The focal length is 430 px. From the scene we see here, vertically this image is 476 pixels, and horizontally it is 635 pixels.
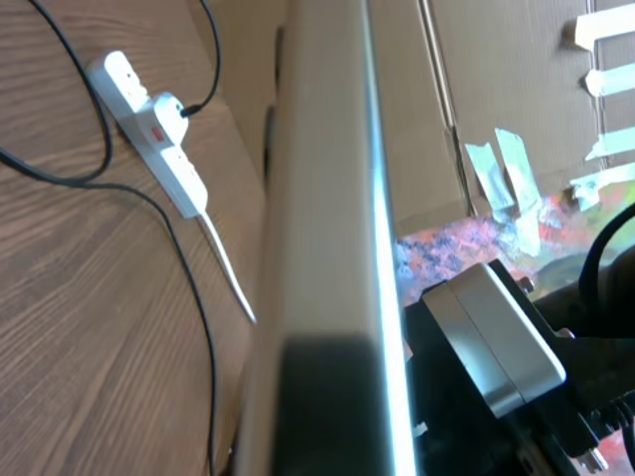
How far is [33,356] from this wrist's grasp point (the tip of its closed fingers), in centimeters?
27.9

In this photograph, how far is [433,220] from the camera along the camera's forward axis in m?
1.014

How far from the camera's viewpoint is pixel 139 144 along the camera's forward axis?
48.9 centimetres

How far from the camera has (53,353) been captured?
307 millimetres

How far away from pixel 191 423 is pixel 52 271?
30.7 centimetres

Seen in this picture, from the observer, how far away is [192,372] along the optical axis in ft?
1.551

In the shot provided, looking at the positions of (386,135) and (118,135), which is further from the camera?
(386,135)

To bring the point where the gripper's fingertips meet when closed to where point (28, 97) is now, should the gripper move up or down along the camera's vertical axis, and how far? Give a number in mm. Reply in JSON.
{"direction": "up", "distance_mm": 150}

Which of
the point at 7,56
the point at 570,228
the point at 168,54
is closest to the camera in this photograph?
the point at 7,56

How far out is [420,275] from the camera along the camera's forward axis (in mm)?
1085

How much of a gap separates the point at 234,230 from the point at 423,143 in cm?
47.3

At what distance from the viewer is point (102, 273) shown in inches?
15.03

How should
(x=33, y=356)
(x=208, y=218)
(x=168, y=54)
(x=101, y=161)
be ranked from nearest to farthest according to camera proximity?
1. (x=33, y=356)
2. (x=101, y=161)
3. (x=208, y=218)
4. (x=168, y=54)

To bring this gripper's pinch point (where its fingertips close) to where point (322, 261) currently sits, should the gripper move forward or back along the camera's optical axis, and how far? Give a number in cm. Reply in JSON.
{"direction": "back", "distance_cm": 3.9}

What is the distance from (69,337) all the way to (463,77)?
0.846 metres

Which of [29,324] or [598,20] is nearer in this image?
[29,324]

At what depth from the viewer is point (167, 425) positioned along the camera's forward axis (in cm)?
6.9

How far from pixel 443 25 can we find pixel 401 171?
0.304m

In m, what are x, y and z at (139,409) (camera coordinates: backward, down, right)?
(-0.375, 0.148, -0.154)

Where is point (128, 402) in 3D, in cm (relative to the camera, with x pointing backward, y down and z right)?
(-36.5, 13.8, -15.8)

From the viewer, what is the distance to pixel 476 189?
3.216 feet

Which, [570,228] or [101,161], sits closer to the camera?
[101,161]

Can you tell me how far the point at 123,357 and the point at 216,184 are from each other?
37.9 cm

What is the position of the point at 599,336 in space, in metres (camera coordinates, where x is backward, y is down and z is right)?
(-0.191, 0.045, 0.130)

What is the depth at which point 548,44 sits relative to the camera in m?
0.850

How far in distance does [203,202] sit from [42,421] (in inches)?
13.20

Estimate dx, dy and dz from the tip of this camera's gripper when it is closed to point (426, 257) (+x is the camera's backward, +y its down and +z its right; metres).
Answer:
(-0.967, 0.014, 0.269)
